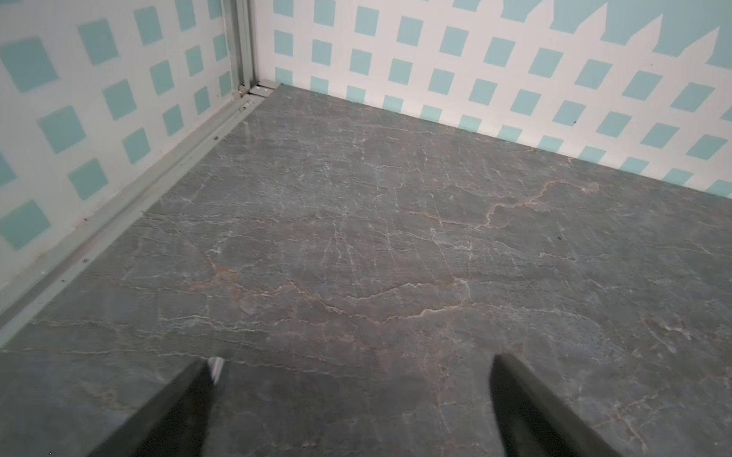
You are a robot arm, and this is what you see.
Between the spot at (10, 284) and the spot at (616, 250), the greater distance from the camera belongs to the spot at (616, 250).
The estimated depth of the spot at (258, 266) from the camera is 0.219 metres.
Measured from the camera, the spot at (124, 61) is 0.263 metres away.
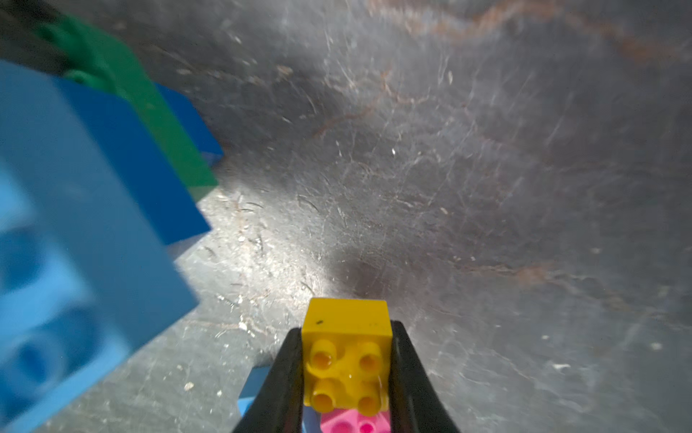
Between the spot at (261, 40) and the spot at (424, 300), the greater distance from the camera belongs to the spot at (424, 300).
The estimated depth of the spot at (240, 276) from the camera is 0.131 metres.
Measured from the camera, the spot at (234, 30) is 0.108 metres away.
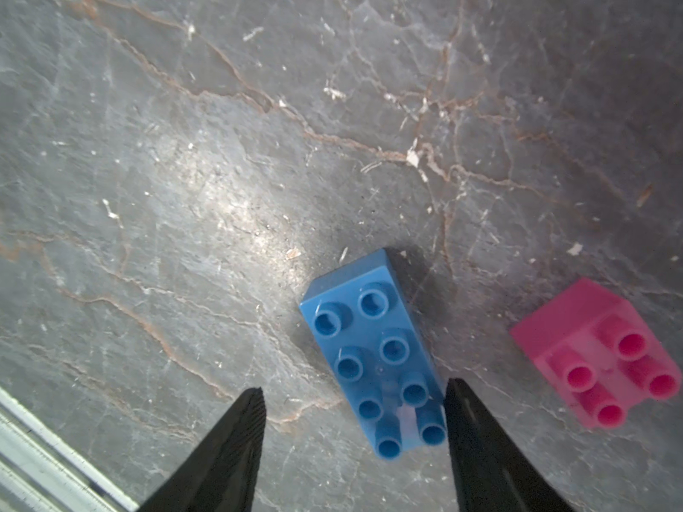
Between the spot at (469, 306) and the spot at (381, 30), the greater distance from the camera belongs to the spot at (469, 306).
The estimated depth of the spot at (460, 416) from the camera is 0.089 metres.
Measured from the camera, the spot at (653, 453) is 0.116 metres away.
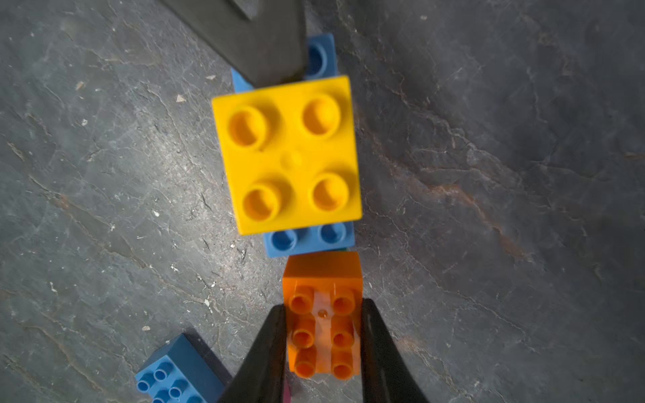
The estimated depth of the spot at (159, 126) from the camera is 0.149 metres.
Measured from the camera, the spot at (104, 241) is 0.165 metres away.
